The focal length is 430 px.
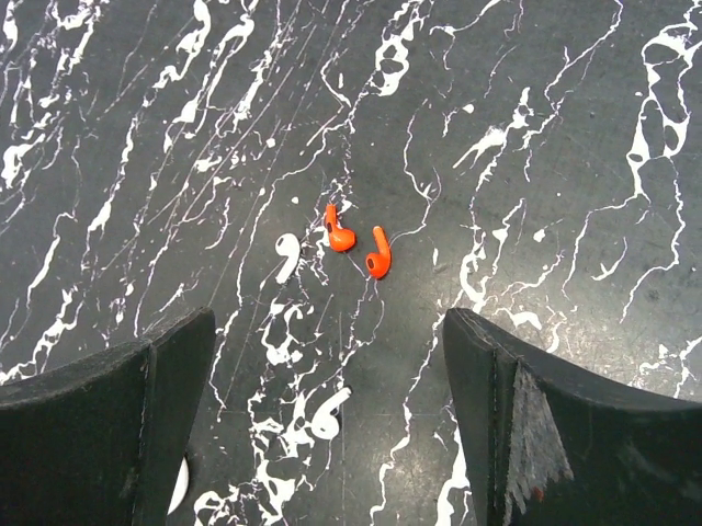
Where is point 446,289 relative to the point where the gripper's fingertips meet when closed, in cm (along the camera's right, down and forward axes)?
(6.4, -0.3, 10.5)

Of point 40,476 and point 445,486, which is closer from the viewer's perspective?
point 40,476

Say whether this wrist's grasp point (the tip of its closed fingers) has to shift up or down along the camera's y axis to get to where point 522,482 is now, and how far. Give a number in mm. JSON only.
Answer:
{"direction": "down", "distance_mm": 26}

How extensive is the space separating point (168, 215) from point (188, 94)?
97 mm

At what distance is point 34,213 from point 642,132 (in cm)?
45.3

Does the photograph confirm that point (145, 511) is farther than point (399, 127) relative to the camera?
No

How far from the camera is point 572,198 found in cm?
24.2

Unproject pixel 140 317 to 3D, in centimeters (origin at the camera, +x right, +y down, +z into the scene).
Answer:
(-15.6, 3.7, 31.7)

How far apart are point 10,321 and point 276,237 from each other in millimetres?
251

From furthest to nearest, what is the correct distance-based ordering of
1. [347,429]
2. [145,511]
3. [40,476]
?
[347,429] > [145,511] > [40,476]

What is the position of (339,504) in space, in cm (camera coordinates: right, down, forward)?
(-0.7, 14.1, 25.4)

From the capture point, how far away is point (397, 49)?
0.288 meters

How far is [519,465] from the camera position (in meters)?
0.086

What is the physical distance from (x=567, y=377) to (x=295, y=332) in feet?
0.692

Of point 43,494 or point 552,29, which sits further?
point 552,29

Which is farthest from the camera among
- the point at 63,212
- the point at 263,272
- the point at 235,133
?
the point at 63,212

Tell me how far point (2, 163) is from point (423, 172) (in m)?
0.383

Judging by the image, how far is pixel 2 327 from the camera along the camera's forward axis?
358 millimetres

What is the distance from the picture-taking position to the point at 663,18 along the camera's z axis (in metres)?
0.242

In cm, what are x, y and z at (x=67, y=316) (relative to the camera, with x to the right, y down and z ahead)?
(-22.5, 3.9, 33.8)

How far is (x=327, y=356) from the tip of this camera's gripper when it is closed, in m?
0.127

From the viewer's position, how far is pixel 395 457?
24.9 cm

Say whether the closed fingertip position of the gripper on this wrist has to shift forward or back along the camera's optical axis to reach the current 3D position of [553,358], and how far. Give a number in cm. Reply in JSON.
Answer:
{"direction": "back", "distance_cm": 5.3}

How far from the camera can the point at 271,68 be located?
316 millimetres

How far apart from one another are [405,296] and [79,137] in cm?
31.2

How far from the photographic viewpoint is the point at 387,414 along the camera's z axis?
25.4 centimetres

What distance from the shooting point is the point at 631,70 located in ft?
0.796
